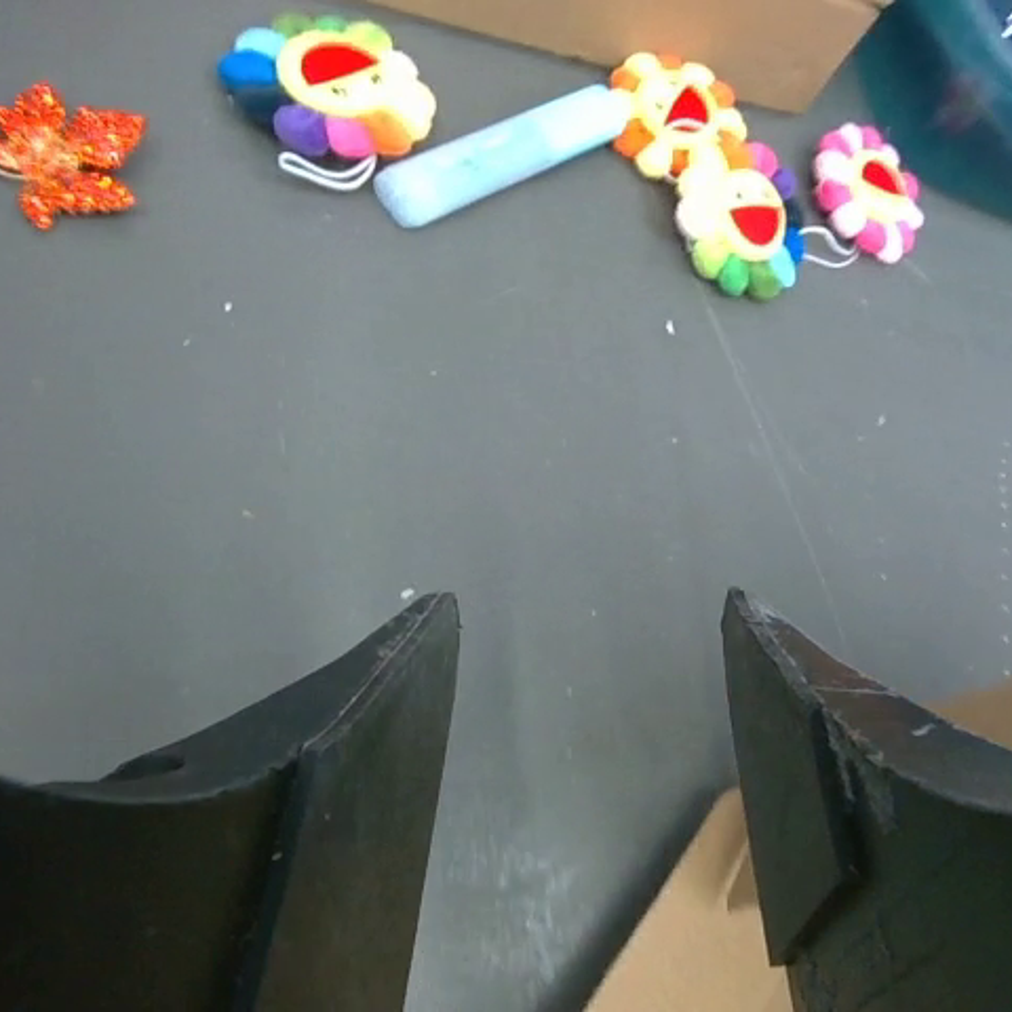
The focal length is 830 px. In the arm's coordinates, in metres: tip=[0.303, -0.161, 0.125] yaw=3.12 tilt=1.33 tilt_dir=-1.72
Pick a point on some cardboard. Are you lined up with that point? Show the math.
Cardboard: pixel (774, 51)
Going straight down, the gripper lands at: (416, 715)
Gap right in the image ≈ 0.129 m
Gap up in the image ≈ 0.313 m
Image right, in the arm's axes = (cos(yaw), sin(yaw)) = (cos(3.12), sin(3.12)) = (-1.000, 0.022)
Image up, in the arm's axes = (-sin(yaw), cos(yaw)) = (-0.022, -1.000)
Move = gap right × image right + gap up × image up = 0.129 × (-1.000, 0.022) + 0.313 × (-0.022, -1.000) = (-0.136, -0.310) m
Goal = tip + move = (0.303, -0.161) + (-0.136, -0.310) = (0.167, -0.471) m
Distance to move = √((-0.136)² + (-0.310)²) = 0.339 m
Lined up (within 0.02 m)? 0.339 ≥ 0.02, so no
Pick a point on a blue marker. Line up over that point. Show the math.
Blue marker: pixel (475, 167)
Going straight down, the gripper lands at: (416, 715)
Gap right in the image ≈ -0.003 m
Gap up in the image ≈ 0.195 m
Image right, in the arm's axes = (cos(yaw), sin(yaw)) = (cos(3.12), sin(3.12)) = (-1.000, 0.022)
Image up, in the arm's axes = (-sin(yaw), cos(yaw)) = (-0.022, -1.000)
Move = gap right × image right + gap up × image up = -0.003 × (-1.000, 0.022) + 0.195 × (-0.022, -1.000) = (-0.001, -0.195) m
Goal = tip + move = (0.303, -0.161) + (-0.001, -0.195) = (0.302, -0.356) m
Distance to move = √((-0.001)² + (-0.195)²) = 0.195 m
Lined up already (within 0.02 m)? 0.195 ≥ 0.02, so no
